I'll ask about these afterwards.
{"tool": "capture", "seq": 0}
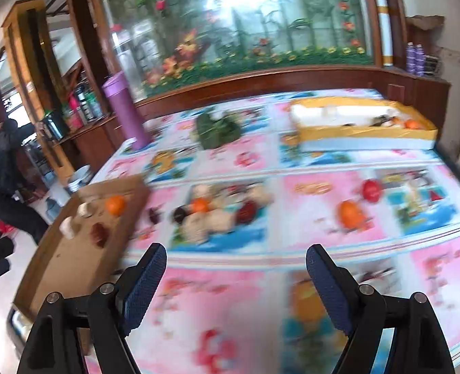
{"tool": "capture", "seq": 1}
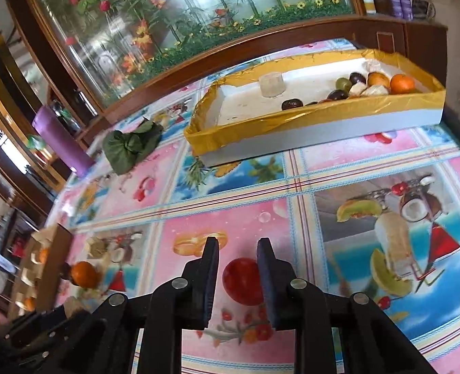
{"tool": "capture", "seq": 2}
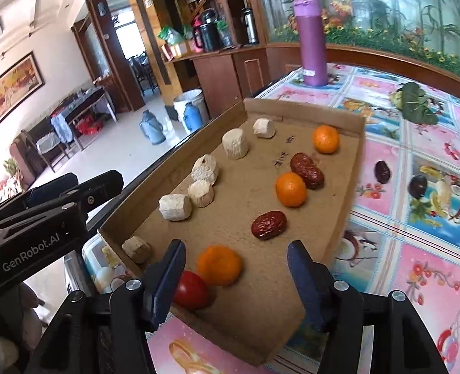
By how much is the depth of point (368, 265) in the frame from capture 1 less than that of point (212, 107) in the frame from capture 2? 1.663 metres.
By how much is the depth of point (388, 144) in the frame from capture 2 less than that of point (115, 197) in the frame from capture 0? 0.086 metres.
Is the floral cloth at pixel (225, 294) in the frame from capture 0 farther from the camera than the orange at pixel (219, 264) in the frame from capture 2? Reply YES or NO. YES.
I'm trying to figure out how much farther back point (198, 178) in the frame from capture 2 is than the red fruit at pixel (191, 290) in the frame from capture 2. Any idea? Approximately 0.102 metres.
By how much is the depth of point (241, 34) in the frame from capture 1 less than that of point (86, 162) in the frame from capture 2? 1.425 metres.
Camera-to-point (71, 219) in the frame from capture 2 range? Approximately 0.075 metres.
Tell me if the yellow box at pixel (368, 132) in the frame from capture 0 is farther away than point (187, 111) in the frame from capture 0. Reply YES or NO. NO.
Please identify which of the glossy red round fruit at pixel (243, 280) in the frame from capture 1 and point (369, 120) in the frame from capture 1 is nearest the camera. The glossy red round fruit at pixel (243, 280) in the frame from capture 1.
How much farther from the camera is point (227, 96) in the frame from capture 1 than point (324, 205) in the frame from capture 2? 0.142 metres.
